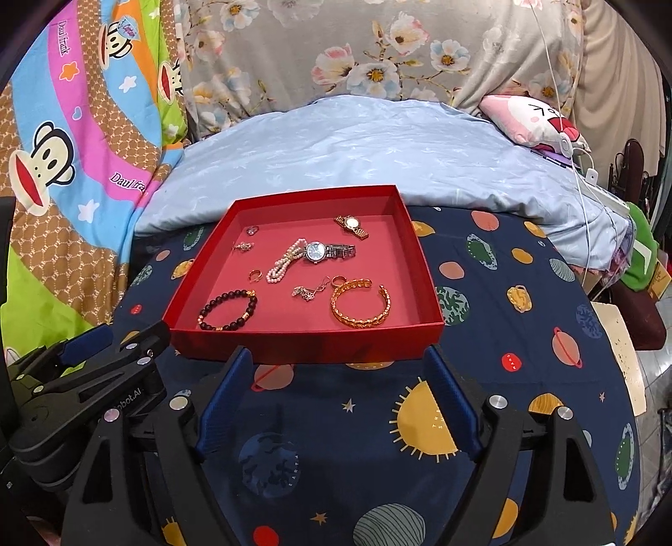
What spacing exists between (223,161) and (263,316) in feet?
1.614

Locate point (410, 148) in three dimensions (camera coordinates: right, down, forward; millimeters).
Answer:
(165, -305, 519)

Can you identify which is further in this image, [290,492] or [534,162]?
[534,162]

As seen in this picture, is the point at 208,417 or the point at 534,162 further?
the point at 534,162

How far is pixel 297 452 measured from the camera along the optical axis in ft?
0.532

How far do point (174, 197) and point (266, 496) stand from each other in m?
0.536

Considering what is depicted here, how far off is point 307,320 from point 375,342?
0.086m

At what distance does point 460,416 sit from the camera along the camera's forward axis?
6.8 centimetres

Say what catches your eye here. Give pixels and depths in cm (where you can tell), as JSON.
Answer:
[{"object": "silver watch", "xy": [317, 251], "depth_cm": 30.5}, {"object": "black bead bracelet", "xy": [203, 313]}, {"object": "red tray", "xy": [294, 347], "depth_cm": 19.2}, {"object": "floral cloth", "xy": [378, 51]}, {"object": "pearl bracelet", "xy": [286, 261]}, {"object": "gold cuff bangle", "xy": [349, 320]}]

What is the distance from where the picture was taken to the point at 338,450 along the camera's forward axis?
0.162 meters

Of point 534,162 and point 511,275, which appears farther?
point 534,162

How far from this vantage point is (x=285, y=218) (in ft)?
1.245

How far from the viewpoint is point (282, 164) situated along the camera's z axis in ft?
1.571

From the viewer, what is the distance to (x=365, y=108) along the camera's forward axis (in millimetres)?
832

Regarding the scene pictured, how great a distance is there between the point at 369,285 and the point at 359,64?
3.263 ft

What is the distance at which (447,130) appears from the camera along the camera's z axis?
0.661 metres

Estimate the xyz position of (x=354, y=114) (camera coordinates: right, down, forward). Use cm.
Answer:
(6.2, -61.3, 80.5)

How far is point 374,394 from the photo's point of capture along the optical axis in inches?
7.50
